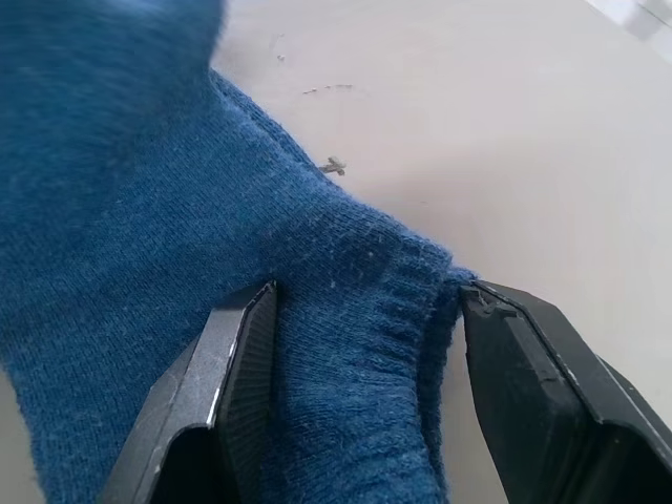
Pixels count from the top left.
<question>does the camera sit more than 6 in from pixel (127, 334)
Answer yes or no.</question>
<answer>No</answer>
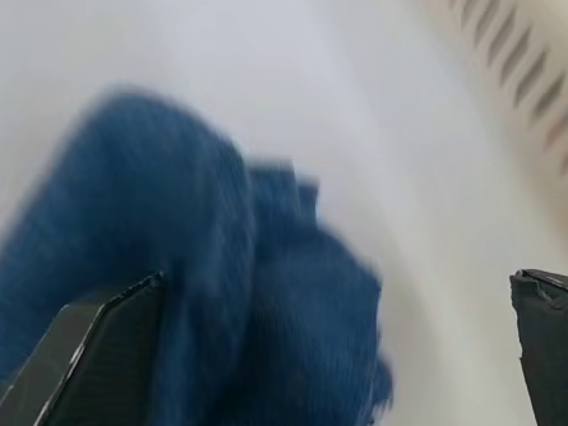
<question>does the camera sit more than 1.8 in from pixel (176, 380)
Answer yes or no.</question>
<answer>Yes</answer>
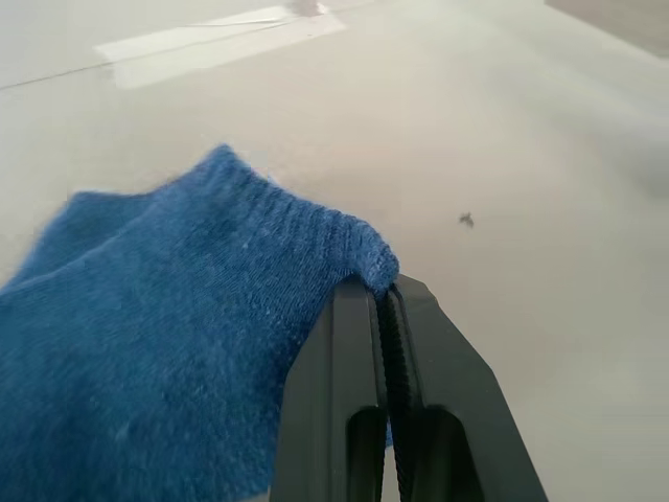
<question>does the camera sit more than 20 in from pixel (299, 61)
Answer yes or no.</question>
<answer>No</answer>
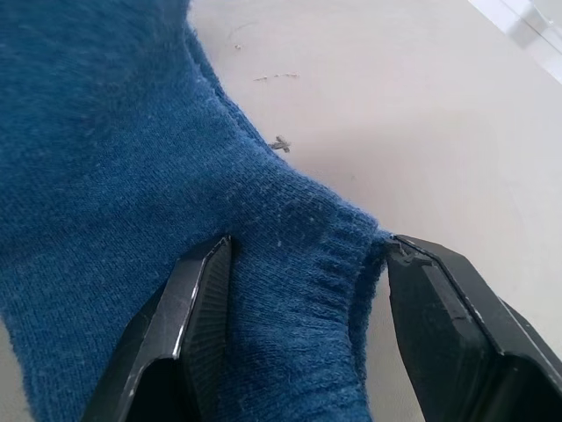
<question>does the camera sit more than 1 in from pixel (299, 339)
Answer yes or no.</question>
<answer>Yes</answer>
